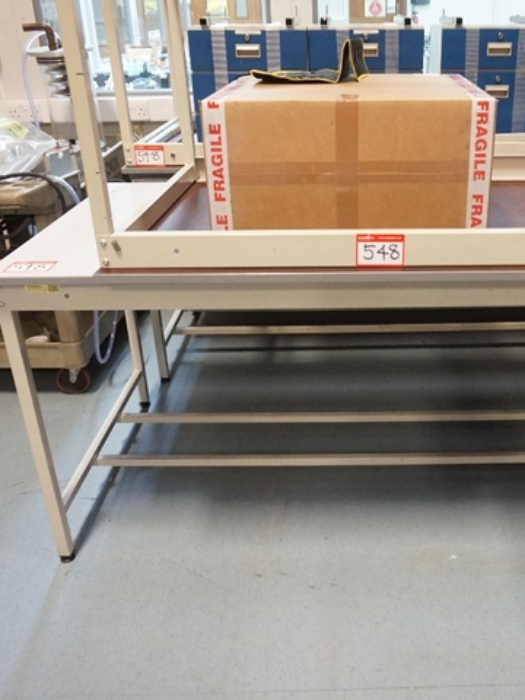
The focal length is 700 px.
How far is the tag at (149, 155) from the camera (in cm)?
252.6
